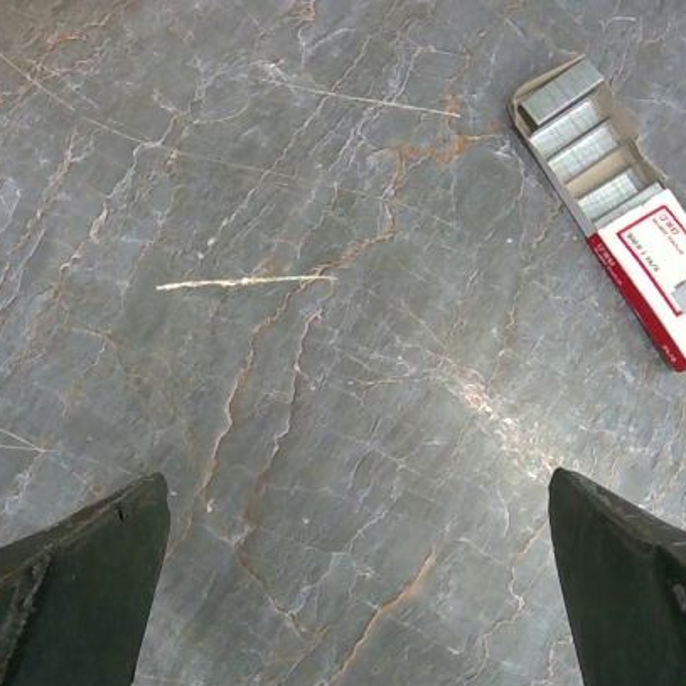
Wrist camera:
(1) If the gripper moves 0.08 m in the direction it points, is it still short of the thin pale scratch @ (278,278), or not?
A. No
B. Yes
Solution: B. Yes
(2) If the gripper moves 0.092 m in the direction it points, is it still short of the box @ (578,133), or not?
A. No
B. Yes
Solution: B. Yes
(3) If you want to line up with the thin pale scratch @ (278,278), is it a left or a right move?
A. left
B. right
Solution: A. left
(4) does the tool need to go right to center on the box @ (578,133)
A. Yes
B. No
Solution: A. Yes
